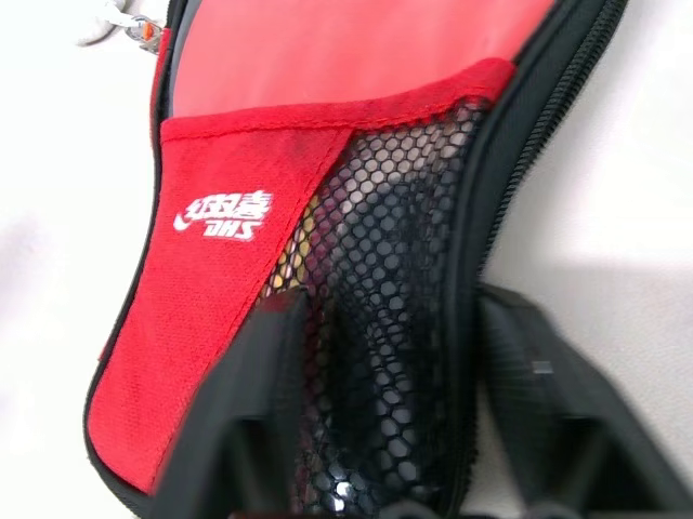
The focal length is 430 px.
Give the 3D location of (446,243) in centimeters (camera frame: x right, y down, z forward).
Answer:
(2.1, -0.3, 8.3)

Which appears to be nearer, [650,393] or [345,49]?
[650,393]

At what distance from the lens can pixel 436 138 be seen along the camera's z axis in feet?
0.307

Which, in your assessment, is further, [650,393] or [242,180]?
[242,180]

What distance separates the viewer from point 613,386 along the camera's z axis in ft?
0.212

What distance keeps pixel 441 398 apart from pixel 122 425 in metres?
0.105

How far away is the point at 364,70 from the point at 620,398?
0.098m

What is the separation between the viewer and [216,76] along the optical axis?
0.150m

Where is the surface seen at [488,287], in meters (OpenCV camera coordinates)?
(0.029, 0.006, 0.085)

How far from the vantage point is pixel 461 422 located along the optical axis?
0.256 ft

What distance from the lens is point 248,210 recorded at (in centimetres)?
12.1

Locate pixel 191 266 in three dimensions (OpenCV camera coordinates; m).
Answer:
(-0.047, 0.002, 0.135)

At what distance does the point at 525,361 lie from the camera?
0.068 m

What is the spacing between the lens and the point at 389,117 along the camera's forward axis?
4.13 inches

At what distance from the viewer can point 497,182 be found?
86 millimetres

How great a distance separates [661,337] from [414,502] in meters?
0.062

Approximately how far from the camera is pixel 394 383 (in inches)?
3.26

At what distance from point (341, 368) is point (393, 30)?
0.301 ft

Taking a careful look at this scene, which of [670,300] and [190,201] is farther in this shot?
[190,201]

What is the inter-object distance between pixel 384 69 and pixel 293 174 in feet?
0.122
